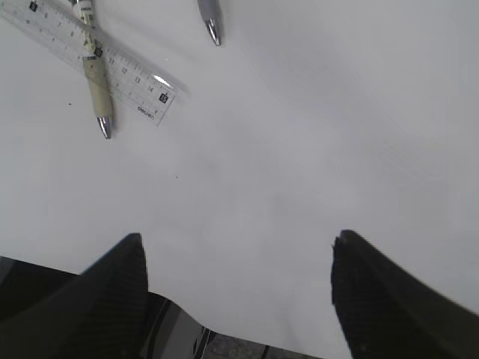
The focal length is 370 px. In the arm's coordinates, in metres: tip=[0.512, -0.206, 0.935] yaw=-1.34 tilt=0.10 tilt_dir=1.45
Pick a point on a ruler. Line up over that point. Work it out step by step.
Ruler: at (138, 85)
Where the gripper would land: (253, 124)
Error right in the picture ≈ -0.073 m
Error up in the picture ≈ 0.027 m
Picture right, in the arm's axes = (cos(yaw), sin(yaw)) = (cos(-1.34), sin(-1.34)) = (0.229, -0.973)
Picture up, in the arm's axes = (-sin(yaw), cos(yaw)) = (0.973, 0.229)
Move = error right × picture right + error up × picture up = -0.073 × (0.229, -0.973) + 0.027 × (0.973, 0.229) = (0.010, 0.077) m
New position = tip + move = (0.512, -0.206) + (0.010, 0.077) = (0.522, -0.129) m
Distance to move = √(0.010² + 0.077²) = 0.078 m
Already lined up (within 0.02 m)? 0.078 ≥ 0.02, so no
